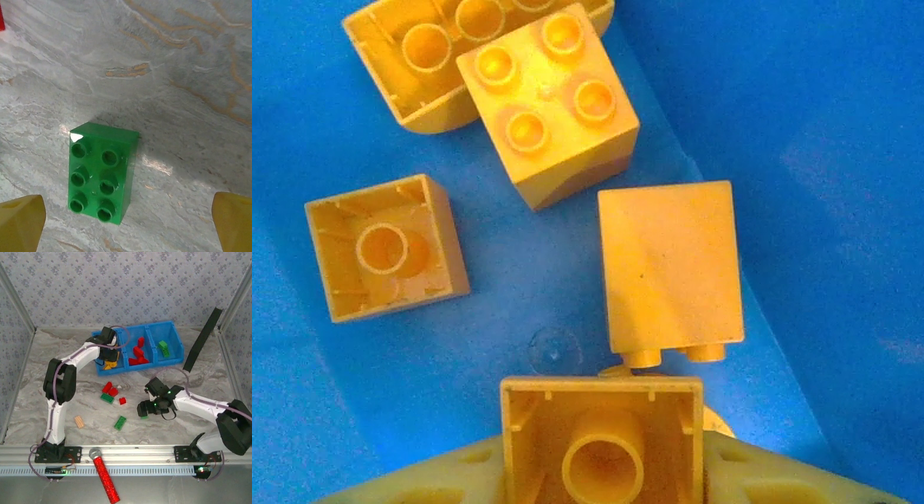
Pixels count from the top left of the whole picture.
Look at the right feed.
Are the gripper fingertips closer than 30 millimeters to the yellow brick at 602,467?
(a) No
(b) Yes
b
